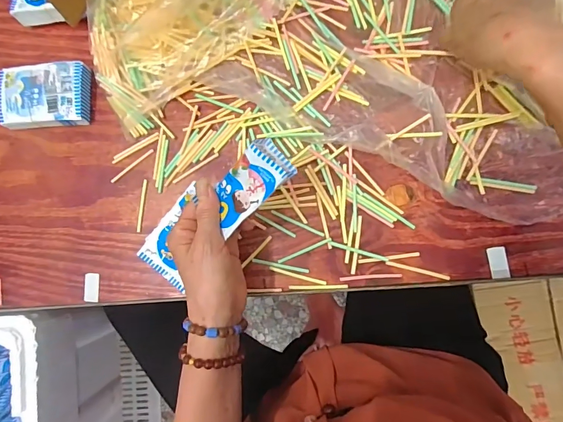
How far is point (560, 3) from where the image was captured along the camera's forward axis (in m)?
0.395

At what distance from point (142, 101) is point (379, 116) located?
0.875ft

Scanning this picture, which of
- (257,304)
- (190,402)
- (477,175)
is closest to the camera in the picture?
(190,402)

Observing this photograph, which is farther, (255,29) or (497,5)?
(255,29)

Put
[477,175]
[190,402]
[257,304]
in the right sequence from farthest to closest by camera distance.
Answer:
[257,304] → [477,175] → [190,402]

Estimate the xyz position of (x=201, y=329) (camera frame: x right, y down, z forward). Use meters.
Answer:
(-0.067, 0.098, 0.308)

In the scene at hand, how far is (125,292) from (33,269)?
0.395ft

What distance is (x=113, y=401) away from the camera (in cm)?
58.3

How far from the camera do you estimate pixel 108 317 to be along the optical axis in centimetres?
57.2

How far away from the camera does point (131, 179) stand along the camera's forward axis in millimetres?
430

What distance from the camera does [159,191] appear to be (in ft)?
1.401

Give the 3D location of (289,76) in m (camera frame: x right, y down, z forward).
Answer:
(0.007, -0.151, 0.425)

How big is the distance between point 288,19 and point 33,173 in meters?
0.355

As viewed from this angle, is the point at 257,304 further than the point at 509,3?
Yes

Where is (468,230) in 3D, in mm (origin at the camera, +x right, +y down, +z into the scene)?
(190, 20, 406)

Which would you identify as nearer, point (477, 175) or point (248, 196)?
point (248, 196)

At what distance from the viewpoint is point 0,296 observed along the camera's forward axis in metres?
0.427

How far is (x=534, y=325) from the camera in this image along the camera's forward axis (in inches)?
29.07

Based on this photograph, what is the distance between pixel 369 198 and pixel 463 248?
108 mm

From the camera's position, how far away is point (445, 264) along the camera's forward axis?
1.326 feet

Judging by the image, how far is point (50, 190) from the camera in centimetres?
43.6

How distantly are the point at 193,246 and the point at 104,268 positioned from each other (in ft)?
0.549

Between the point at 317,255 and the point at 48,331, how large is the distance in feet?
1.121
